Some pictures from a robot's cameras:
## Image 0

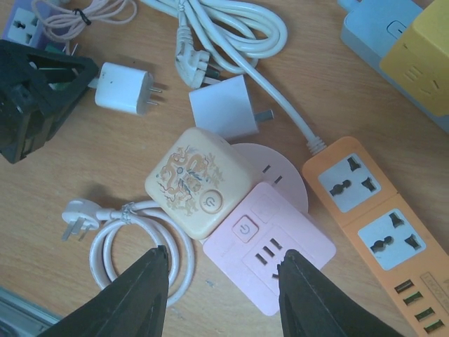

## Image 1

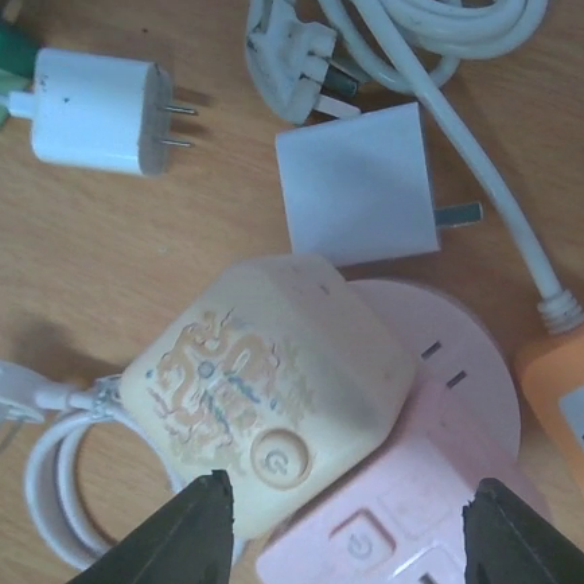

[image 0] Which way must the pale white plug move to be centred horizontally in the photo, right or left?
right
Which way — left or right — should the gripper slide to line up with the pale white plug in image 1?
left
